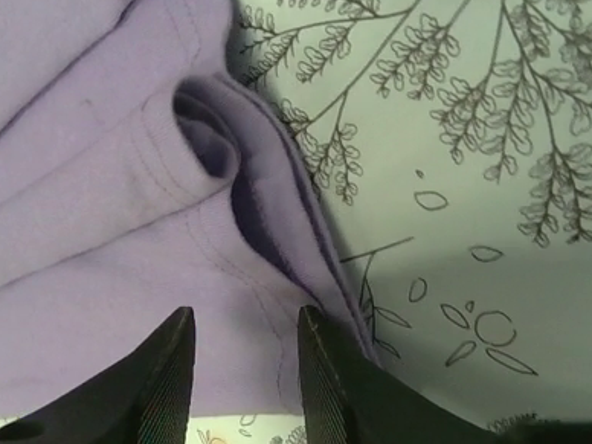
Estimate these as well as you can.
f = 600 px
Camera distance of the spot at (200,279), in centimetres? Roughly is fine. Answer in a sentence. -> The spot at (200,279) appears at a camera distance of 17 centimetres.
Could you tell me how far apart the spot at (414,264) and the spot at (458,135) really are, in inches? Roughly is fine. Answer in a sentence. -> The vector from the spot at (414,264) to the spot at (458,135) has a length of 1 inch.
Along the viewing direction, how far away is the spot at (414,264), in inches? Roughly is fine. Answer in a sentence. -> The camera is separated from the spot at (414,264) by 5 inches.
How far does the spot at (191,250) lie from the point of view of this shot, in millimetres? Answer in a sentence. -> From the lens, the spot at (191,250) is about 164 millimetres away.
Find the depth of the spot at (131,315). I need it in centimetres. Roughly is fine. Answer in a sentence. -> Measured from the camera, the spot at (131,315) is 19 centimetres away.
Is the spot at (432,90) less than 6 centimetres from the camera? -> No
